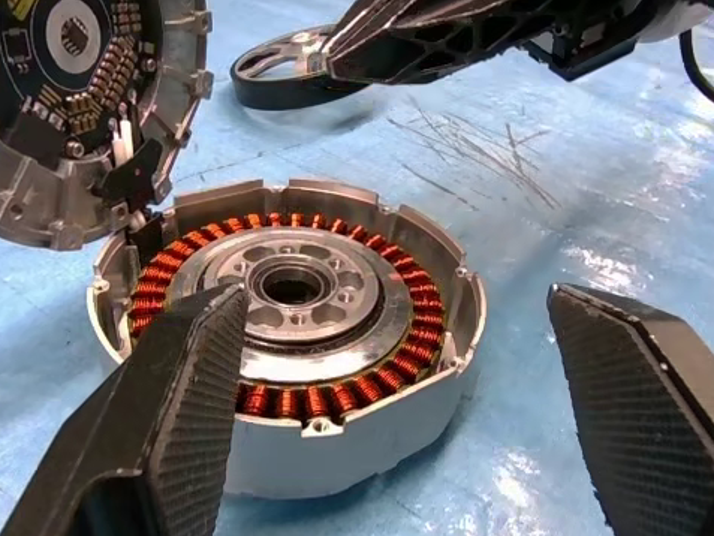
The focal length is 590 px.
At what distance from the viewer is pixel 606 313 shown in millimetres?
88

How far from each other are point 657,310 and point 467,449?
0.241ft

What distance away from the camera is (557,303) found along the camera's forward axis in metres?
0.113

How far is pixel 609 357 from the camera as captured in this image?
0.084m

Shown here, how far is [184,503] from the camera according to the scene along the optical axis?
6.9 cm

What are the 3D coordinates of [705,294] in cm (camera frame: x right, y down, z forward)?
(12.2, 0.9, 20.7)

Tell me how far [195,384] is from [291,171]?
184 millimetres

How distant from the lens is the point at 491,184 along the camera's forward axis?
257 millimetres

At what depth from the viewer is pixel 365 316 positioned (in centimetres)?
13.6

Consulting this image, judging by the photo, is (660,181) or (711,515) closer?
(711,515)

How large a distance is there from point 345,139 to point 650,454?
0.225 metres

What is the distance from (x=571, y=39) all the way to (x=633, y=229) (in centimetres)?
9.5

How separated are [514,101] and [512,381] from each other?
0.716ft

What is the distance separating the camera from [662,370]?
0.238 feet

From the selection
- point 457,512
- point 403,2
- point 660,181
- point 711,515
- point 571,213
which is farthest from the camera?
point 660,181

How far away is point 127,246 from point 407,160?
152 mm

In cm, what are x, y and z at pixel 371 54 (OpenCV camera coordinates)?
(0.4, -5.7, 15.6)

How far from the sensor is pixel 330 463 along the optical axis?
0.371ft

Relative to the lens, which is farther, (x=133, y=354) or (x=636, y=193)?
(x=636, y=193)

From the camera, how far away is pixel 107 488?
0.196 feet

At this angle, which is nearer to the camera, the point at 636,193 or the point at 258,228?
the point at 258,228

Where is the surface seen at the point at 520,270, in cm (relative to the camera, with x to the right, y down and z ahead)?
(5.7, 0.1, 20.7)

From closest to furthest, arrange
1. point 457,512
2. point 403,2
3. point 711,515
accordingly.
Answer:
point 711,515 → point 457,512 → point 403,2
